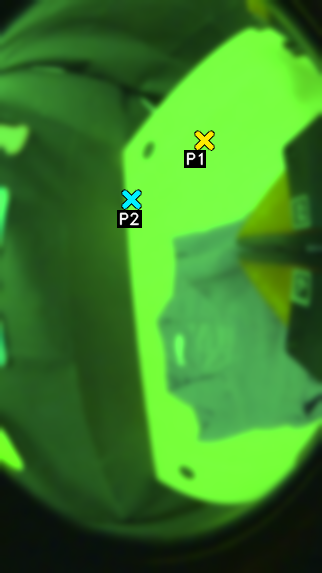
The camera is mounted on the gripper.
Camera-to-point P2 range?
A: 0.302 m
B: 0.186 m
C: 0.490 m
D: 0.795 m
C
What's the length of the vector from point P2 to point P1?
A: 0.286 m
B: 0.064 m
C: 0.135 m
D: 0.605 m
A
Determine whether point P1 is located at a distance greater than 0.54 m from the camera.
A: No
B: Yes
A
